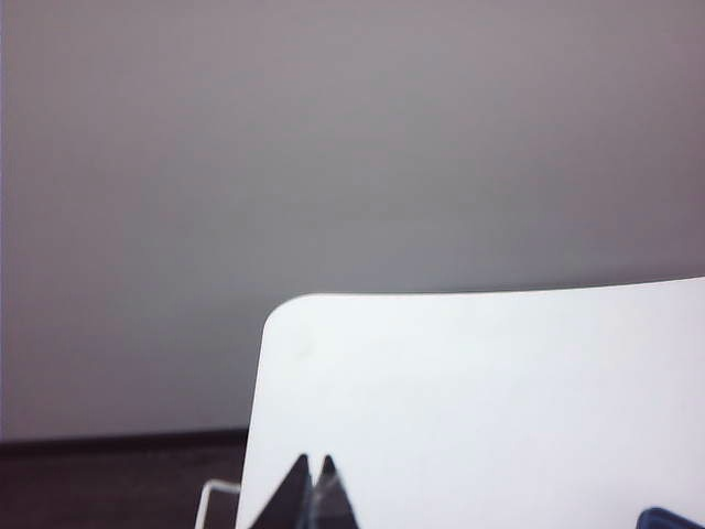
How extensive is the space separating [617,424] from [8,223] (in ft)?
2.951

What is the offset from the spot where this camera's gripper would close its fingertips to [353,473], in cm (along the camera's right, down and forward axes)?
(0.3, 10.1, 24.0)

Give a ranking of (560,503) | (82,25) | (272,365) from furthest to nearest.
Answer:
1. (82,25)
2. (272,365)
3. (560,503)

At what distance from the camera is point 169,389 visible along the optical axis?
106.8cm

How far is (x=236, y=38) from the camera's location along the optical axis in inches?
26.14

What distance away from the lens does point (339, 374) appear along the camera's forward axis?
0.407 metres

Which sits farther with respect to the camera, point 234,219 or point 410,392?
point 234,219

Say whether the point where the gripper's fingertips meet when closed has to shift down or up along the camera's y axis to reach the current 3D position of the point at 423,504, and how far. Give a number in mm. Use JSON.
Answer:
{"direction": "down", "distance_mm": 111}

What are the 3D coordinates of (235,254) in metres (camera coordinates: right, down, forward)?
(-0.220, -0.020, 0.867)

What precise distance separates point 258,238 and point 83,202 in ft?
0.906

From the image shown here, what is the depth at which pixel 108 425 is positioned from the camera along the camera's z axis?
1133mm

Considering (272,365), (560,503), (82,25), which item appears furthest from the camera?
(82,25)

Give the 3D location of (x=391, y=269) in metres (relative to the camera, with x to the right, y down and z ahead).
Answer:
(0.054, 0.007, 0.900)

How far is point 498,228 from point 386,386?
1.769 ft

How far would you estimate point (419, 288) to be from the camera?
3.059 ft

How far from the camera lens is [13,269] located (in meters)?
0.865

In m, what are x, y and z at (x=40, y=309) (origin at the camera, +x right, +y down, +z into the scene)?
(-0.589, 0.079, 0.921)

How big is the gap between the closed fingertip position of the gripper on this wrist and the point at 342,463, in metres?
0.263

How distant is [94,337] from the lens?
970 millimetres

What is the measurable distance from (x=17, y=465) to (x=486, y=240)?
3.965ft

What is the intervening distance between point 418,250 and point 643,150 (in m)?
0.385

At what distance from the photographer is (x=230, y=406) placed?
1.111m

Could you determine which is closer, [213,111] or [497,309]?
[497,309]

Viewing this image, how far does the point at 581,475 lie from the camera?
1.061 ft

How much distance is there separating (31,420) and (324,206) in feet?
2.818

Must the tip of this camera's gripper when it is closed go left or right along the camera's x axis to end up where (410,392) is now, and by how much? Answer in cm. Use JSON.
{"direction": "right", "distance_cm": 4.7}

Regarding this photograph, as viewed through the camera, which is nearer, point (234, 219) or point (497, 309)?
point (497, 309)
